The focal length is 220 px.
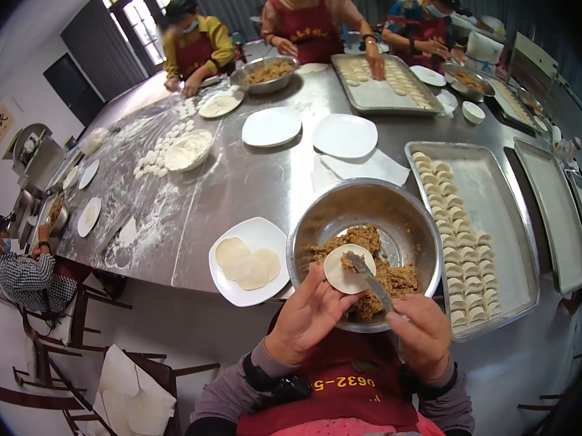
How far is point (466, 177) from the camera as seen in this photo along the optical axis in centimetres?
46.1

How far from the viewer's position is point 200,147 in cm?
59.7

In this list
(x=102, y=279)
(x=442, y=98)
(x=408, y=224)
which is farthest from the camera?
(x=102, y=279)

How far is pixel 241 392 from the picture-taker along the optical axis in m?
0.238

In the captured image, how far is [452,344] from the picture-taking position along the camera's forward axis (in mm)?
272

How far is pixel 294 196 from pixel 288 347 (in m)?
0.349

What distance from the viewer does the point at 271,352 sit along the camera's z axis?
24.5 cm

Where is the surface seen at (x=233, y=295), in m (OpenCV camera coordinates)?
(-0.114, 0.155, 0.418)

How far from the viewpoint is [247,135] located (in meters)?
0.632

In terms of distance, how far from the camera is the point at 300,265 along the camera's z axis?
423 millimetres

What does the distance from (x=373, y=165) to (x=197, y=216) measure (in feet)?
1.557

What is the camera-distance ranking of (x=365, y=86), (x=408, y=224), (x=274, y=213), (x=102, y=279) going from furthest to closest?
1. (x=102, y=279)
2. (x=365, y=86)
3. (x=274, y=213)
4. (x=408, y=224)

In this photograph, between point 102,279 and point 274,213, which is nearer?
point 274,213

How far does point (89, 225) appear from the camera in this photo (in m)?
0.588

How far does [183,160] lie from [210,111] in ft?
0.908

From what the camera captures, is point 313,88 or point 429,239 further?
point 313,88

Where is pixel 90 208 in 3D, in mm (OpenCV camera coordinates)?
(-821, -46, 639)

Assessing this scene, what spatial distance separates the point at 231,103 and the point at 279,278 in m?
0.659

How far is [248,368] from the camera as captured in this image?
0.251m

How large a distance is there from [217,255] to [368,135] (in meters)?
0.503

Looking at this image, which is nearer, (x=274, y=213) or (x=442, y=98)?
(x=274, y=213)

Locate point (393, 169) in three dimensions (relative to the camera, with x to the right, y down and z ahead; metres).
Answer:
(0.260, -0.125, 0.515)

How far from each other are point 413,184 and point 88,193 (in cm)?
127.9
